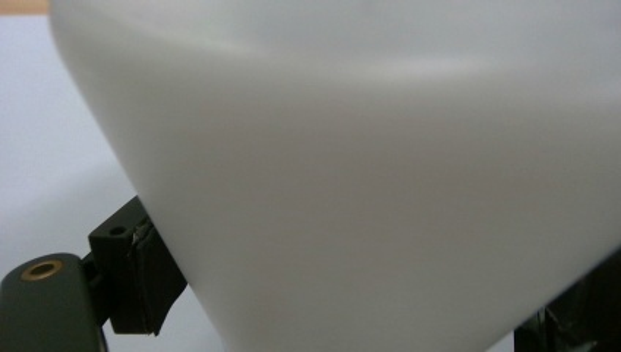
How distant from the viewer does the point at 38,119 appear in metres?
0.219

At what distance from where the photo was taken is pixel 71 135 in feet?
0.719

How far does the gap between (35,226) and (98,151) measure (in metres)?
0.067

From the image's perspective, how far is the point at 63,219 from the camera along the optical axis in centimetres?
17.7

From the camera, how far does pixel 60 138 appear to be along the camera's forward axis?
21.4cm

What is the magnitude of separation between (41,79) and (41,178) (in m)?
0.108

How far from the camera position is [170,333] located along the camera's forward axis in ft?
0.507

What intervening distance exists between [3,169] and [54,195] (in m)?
0.033

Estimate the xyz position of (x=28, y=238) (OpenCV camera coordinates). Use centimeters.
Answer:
(-14.6, 3.2, 16.3)

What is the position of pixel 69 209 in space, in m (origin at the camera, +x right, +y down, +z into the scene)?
(-0.139, 0.019, 0.182)

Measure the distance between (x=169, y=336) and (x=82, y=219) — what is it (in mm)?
86

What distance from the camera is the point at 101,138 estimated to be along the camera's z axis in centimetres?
22.8

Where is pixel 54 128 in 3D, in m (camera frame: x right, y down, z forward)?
(-0.177, -0.033, 0.219)

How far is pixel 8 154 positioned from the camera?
191 millimetres

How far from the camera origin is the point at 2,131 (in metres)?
0.201

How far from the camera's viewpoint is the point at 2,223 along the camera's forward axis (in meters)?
0.163
